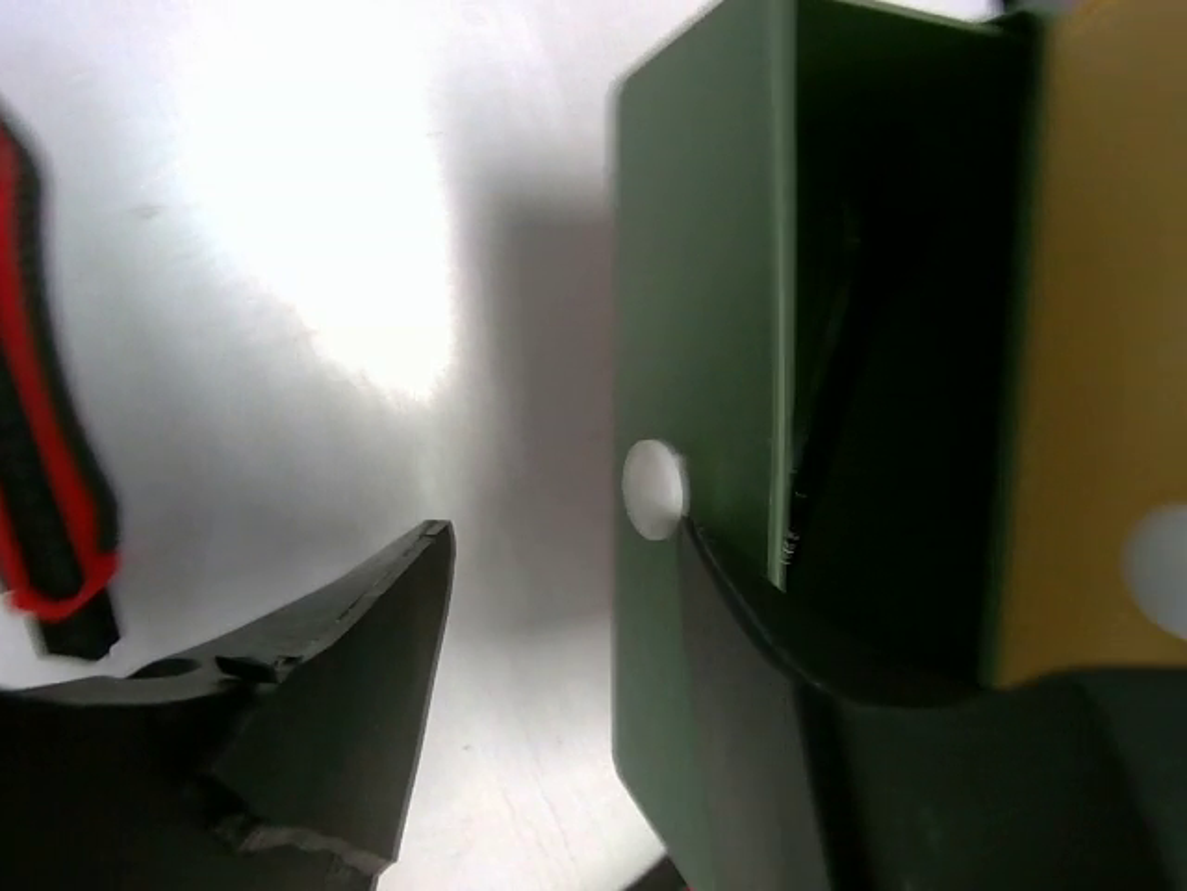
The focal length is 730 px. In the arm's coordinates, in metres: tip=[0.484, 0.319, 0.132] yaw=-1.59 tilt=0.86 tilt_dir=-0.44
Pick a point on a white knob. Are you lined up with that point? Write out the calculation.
White knob: at (653, 487)
Spot straight below the gripper: (437, 468)
Offset right in the picture ≈ 0.017 m
Offset up in the picture ≈ 0.010 m, after correcting for the viewing angle (in raw pixels, the point is below the landing spot)
Picture right, in the arm's axes = (cos(yaw), sin(yaw)) = (cos(-1.59), sin(-1.59)) = (-0.019, -1.000)
Picture up, in the arm's axes = (-sin(yaw), cos(yaw)) = (1.000, -0.019)
Move = offset right × picture right + offset up × picture up = 0.017 × (-0.019, -1.000) + 0.010 × (1.000, -0.019) = (0.010, -0.017) m
Goal = tip + move = (0.484, 0.319) + (0.010, -0.017) = (0.494, 0.302) m
Length of the move = √(0.010² + (-0.017)²) = 0.01972 m
Lined up (within 0.02 m)? 0.01972 < 0.02, so yes
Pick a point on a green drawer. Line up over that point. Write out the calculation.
Green drawer: at (701, 279)
Spot straight below the gripper: (437, 468)
Offset right in the picture ≈ 0.022 m
Offset up in the picture ≈ 0.051 m
Picture right, in the arm's axes = (cos(yaw), sin(yaw)) = (cos(-1.59), sin(-1.59)) = (-0.019, -1.000)
Picture up, in the arm's axes = (-sin(yaw), cos(yaw)) = (1.000, -0.019)
Move = offset right × picture right + offset up × picture up = 0.022 × (-0.019, -1.000) + 0.051 × (1.000, -0.019) = (0.051, -0.023) m
Goal = tip + move = (0.484, 0.319) + (0.051, -0.023) = (0.535, 0.296) m
Length of the move = √(0.051² + (-0.023)²) = 0.056 m
Lined up already (within 0.02 m)? 0.056 ≥ 0.02, so no
